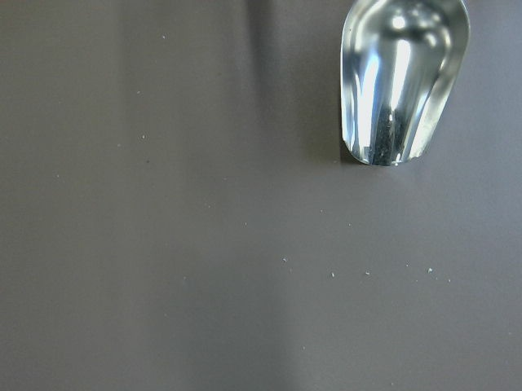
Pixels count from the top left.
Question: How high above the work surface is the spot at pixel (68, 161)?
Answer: 0.0 inches.

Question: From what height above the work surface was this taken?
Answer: 13.0 inches.

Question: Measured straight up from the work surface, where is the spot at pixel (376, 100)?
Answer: 0.8 inches.

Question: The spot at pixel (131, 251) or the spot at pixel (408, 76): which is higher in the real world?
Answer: The spot at pixel (408, 76).

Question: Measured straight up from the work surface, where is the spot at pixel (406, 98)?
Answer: 0.8 inches.

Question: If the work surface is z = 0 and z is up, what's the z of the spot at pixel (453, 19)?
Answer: 1.4 inches.

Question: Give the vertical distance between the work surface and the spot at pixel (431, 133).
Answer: 0.6 inches.

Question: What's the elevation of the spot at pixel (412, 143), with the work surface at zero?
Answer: 0.6 inches.

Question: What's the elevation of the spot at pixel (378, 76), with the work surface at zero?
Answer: 0.8 inches.

